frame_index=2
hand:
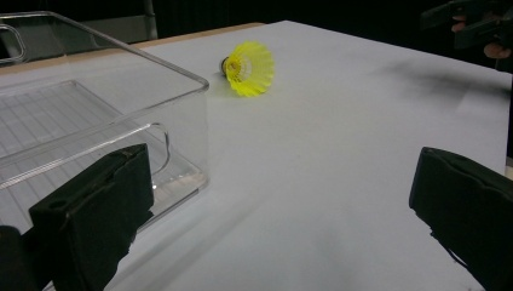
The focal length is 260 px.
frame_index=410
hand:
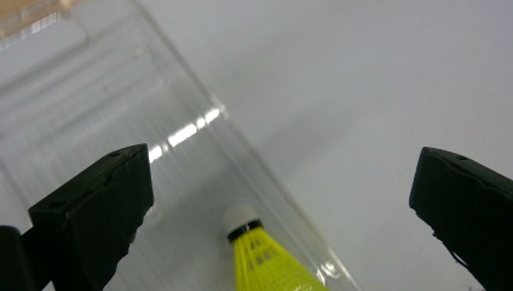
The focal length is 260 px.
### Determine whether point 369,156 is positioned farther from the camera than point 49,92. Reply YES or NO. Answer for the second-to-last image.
NO

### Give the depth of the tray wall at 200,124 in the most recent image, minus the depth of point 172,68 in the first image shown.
45 mm

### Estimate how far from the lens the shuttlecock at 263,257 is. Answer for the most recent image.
190 mm

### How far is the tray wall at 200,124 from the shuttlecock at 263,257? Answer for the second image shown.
115 mm

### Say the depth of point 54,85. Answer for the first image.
301 mm

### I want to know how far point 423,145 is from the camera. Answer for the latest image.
228 mm

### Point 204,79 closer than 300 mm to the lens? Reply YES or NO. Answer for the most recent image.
YES

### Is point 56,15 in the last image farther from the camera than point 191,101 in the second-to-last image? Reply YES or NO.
YES

